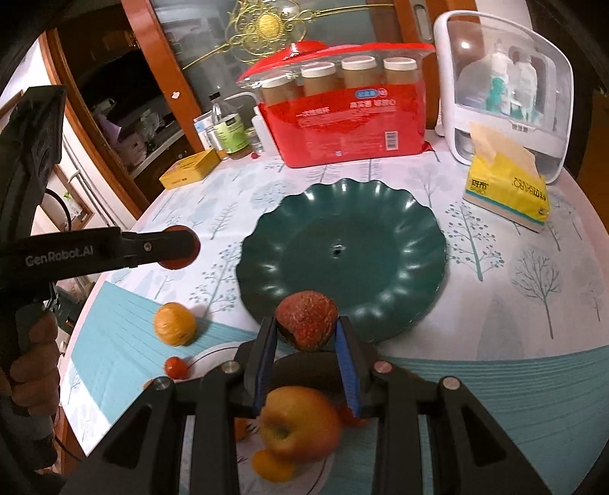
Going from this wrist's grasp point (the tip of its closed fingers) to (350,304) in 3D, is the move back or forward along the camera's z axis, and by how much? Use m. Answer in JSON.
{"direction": "forward", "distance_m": 0.098}

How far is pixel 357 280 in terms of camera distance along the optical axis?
0.24m

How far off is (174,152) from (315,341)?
5.678ft

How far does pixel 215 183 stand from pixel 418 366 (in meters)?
0.54

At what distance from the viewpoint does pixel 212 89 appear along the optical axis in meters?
0.50

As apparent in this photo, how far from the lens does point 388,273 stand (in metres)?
0.23

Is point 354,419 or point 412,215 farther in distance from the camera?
point 412,215

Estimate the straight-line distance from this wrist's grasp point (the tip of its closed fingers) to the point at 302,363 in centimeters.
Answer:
6.9

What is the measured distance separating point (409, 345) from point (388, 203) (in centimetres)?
18.3

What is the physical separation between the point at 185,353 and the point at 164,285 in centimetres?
14.3

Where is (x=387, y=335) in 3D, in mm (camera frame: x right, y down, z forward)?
(68, 61, 178)

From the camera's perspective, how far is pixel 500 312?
172mm

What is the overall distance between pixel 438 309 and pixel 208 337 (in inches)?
10.09

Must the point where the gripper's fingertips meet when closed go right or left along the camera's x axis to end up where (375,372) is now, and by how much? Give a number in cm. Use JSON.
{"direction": "right", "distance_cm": 2.3}

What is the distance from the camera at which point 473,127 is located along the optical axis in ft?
0.76

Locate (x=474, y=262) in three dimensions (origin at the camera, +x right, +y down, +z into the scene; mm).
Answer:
(192, 1, 214)

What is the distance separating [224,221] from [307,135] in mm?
208

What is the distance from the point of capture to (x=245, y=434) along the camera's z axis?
0.559 feet

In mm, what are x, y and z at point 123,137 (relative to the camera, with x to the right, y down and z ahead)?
(-1189, -811, 1002)

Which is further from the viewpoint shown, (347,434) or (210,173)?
(210,173)

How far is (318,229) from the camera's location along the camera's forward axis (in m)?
0.30

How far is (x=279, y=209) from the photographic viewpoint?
325mm

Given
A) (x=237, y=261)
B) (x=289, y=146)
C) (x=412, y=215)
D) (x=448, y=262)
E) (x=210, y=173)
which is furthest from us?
(x=210, y=173)

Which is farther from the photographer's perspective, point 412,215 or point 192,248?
point 412,215

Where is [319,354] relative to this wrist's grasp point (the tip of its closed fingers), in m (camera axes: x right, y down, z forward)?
(0.011, 0.039, 0.050)

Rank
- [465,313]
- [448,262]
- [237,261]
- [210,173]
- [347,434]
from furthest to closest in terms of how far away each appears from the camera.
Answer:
[210,173] > [237,261] > [448,262] > [465,313] > [347,434]

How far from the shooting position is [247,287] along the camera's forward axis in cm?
25.4
